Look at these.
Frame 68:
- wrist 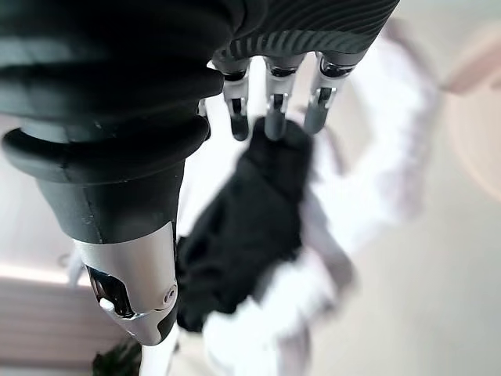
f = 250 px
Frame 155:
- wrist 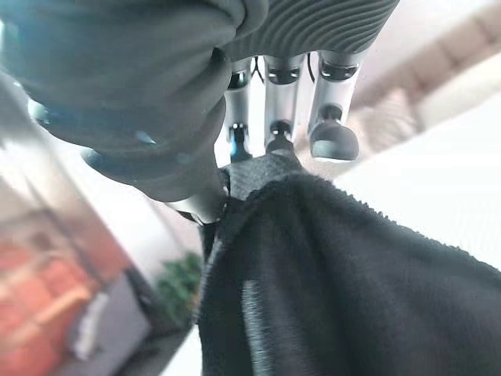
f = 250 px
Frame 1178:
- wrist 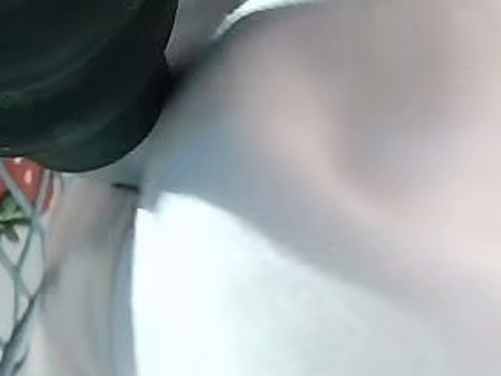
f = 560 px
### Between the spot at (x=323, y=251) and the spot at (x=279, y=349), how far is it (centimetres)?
1.8

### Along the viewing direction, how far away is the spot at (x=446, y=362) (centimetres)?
8.5

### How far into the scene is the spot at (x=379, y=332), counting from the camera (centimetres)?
8.9

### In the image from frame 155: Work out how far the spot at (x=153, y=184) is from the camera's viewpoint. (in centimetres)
7.3

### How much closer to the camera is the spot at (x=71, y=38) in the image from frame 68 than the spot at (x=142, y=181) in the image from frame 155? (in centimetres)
2.7

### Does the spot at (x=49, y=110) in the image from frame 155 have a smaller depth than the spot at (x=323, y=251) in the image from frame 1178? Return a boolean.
true

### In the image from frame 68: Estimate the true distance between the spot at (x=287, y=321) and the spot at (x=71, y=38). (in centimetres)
31.4

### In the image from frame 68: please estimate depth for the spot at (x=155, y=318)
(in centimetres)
12.4

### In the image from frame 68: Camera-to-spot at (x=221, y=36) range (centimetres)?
6.0

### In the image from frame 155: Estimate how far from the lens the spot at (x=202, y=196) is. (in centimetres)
8.4

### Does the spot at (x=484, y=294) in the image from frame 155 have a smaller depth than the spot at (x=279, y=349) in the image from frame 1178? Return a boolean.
true

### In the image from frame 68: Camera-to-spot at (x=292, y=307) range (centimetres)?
28.4

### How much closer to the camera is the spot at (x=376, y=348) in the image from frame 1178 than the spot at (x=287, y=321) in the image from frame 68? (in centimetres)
20.3

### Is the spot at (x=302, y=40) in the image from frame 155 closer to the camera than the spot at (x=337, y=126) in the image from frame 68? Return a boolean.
true

